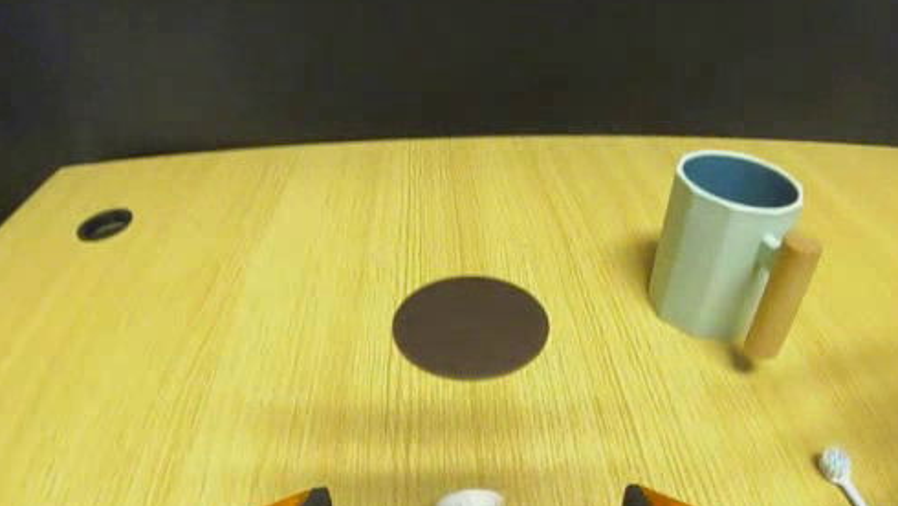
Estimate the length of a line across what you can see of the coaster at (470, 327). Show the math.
Actual size: about 8.9 cm
Opposite edges: (391, 328), (548, 328)
Size in pixels = 548 - 391 = 157 px
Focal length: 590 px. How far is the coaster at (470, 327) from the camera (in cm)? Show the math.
Depth = focal length * actual size / size in pixels = 590 * 8.9 / 157 = 33.4 cm
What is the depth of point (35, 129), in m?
0.522
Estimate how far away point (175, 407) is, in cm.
27.7
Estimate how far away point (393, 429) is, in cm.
26.6
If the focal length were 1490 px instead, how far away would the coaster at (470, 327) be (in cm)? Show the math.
Depth = focal length * actual size / size in pixels = 1490 * 8.9 / 157 = 84.5 cm
